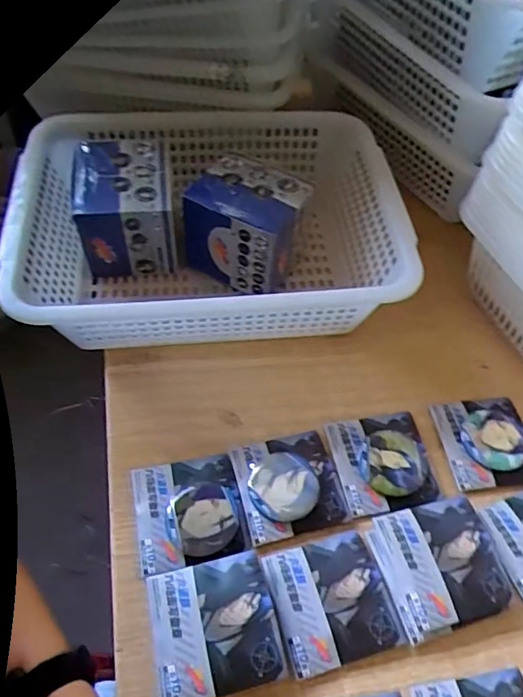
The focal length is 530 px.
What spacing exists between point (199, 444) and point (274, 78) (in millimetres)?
410

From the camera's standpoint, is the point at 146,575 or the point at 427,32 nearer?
the point at 146,575

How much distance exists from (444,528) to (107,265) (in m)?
0.401

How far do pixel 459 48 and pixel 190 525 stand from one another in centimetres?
48.9

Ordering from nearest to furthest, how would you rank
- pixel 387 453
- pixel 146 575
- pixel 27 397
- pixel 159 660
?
pixel 159 660, pixel 146 575, pixel 387 453, pixel 27 397

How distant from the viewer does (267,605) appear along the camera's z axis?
370 mm

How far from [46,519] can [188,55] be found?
94.8cm

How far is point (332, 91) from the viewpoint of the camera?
0.698 meters

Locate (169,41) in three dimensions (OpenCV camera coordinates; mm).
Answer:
(-98, -328, 568)

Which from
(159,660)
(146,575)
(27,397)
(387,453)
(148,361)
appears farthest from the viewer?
(27,397)

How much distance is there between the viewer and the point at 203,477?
435 millimetres

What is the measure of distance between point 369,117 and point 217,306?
416 millimetres

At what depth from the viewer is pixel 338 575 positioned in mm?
399

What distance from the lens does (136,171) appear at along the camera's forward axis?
52.5 centimetres

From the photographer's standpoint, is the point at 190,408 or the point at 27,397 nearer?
the point at 190,408

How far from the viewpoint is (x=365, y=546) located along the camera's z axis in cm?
41.5

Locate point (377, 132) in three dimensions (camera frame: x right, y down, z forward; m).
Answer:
(0.145, -0.270, 0.664)

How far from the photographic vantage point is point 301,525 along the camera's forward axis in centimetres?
42.0

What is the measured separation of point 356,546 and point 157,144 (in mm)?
447

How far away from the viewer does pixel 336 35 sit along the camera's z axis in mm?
671

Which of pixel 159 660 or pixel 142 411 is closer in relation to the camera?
pixel 159 660

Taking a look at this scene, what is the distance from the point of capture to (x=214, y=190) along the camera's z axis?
1.685 feet

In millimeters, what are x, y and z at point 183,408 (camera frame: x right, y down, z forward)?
(-71, 55, 485)
